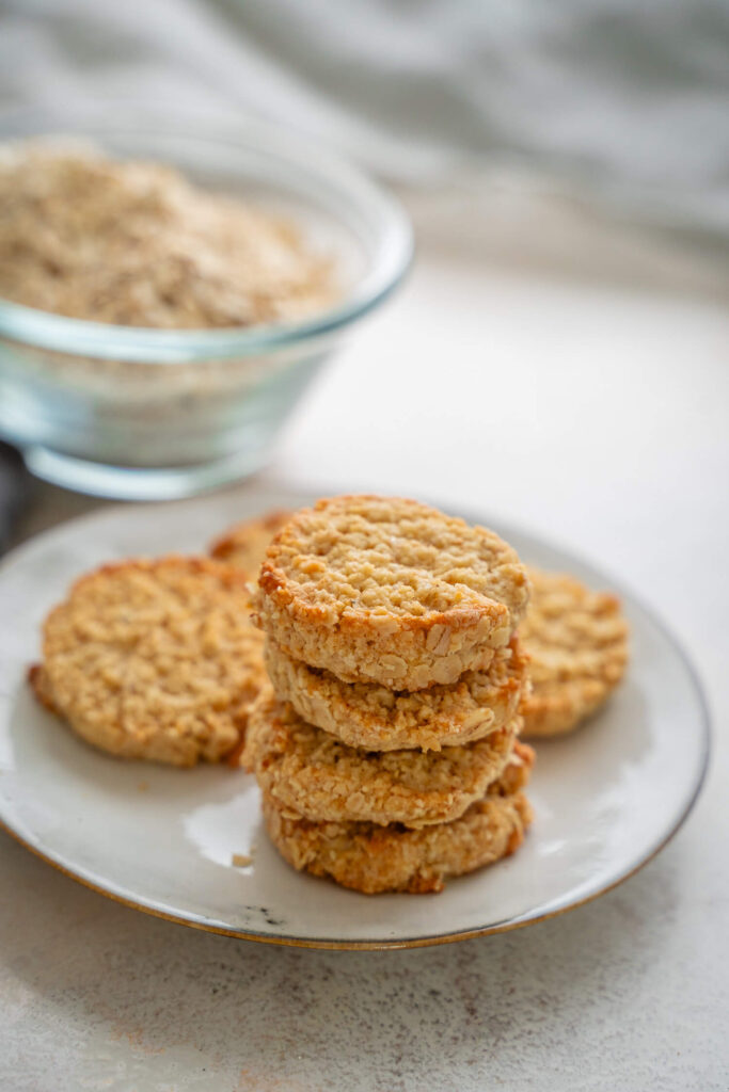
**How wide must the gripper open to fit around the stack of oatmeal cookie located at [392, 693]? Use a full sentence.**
The stack of oatmeal cookie located at [392, 693] is roughly 59 millimeters across.

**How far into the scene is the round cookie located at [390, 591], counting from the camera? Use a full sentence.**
The round cookie located at [390, 591] has a depth from the camera of 385 millimeters.

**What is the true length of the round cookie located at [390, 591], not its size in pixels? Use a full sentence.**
At its longest, the round cookie located at [390, 591] measures roughly 59 millimeters.

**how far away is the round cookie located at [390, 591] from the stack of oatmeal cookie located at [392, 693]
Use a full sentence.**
The Euclidean distance from the stack of oatmeal cookie located at [392, 693] to the round cookie located at [390, 591] measures 22 millimeters.

